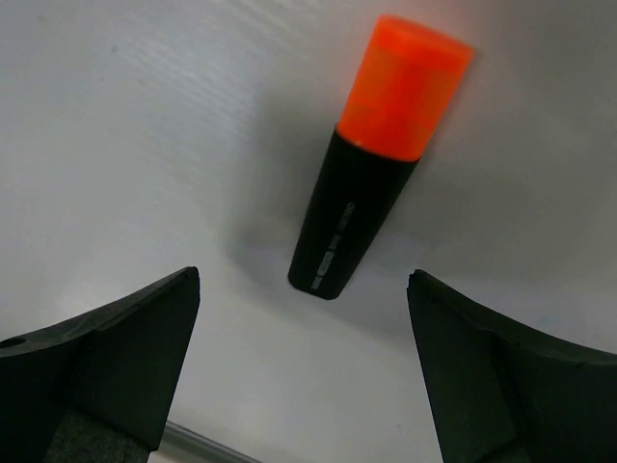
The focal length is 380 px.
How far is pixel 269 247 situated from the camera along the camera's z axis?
161 mm

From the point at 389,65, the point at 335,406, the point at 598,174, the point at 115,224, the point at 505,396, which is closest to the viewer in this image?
the point at 505,396

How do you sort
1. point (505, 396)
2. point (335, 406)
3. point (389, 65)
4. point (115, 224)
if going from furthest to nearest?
1. point (335, 406)
2. point (115, 224)
3. point (389, 65)
4. point (505, 396)

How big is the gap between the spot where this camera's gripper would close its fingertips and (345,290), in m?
0.027

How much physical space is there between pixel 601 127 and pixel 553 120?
1.3 centimetres

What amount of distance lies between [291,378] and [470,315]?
0.494 ft

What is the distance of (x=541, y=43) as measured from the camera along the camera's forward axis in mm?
99

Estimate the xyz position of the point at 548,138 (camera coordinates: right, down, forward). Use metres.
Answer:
(0.069, -0.027, 0.112)

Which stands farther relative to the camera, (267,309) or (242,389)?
(242,389)

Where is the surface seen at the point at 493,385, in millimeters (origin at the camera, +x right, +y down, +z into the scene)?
(36, 32, 77)

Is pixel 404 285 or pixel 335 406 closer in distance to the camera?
pixel 404 285

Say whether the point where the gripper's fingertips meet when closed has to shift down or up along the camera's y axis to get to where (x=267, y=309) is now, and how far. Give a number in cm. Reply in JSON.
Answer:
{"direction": "down", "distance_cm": 2.0}

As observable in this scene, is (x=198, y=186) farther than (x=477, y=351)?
Yes

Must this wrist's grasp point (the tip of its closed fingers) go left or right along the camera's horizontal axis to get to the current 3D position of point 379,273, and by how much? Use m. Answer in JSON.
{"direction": "right", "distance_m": 0.032}

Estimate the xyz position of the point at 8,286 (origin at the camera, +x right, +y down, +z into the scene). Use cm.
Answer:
(-18.2, 3.4, 22.1)

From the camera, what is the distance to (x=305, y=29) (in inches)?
4.23

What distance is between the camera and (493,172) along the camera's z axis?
12.2cm

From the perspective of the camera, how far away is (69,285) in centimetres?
20.8

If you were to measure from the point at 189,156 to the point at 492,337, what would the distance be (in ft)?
0.379

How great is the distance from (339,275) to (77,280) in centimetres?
14.9

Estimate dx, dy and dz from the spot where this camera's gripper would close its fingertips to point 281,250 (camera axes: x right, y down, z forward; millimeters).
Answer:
(-9, -10, 11)

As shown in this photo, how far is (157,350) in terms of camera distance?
11.1cm

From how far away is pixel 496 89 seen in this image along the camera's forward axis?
0.352 feet

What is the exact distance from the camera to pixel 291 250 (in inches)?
6.26

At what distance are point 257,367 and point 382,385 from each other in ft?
0.234

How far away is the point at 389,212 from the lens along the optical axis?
13.9 centimetres

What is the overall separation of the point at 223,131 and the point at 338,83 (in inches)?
1.75
